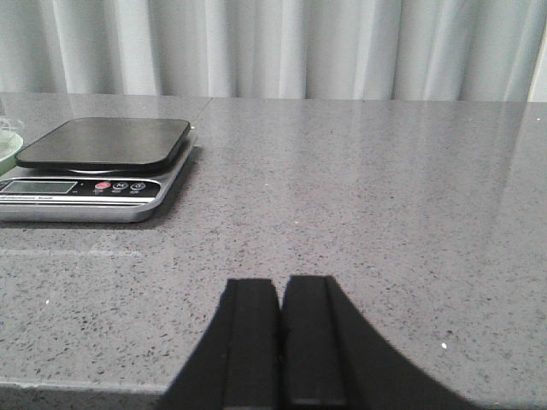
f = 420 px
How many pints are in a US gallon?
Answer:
There are eight US pints in a US gallon.
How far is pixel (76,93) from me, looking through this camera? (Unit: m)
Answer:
0.781 m
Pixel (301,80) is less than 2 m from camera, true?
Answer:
yes
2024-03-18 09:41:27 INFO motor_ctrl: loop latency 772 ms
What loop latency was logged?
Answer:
772 ms
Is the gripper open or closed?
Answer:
The gripper looks closed, with its two dark fingers almost touching.
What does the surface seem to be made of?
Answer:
It seems to be made of speckled grey stone, such as granite.
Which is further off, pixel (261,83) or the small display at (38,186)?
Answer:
pixel (261,83)
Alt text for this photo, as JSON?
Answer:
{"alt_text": "A kitchen scale with a dark top on a speckled grey surface, with two dark gripper fingers in front"}
